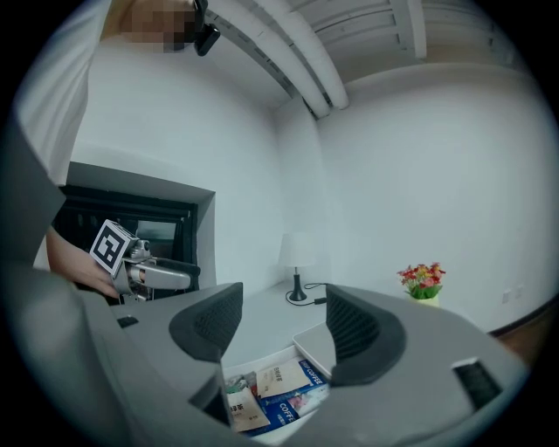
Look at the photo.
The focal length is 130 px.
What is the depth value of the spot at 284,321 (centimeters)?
45.7cm

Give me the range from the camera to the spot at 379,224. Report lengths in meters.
0.851m

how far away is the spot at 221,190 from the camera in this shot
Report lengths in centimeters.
69.4cm

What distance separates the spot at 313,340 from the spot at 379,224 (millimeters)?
931mm

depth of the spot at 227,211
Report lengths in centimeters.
70.9cm

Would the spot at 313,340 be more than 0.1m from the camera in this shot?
Yes

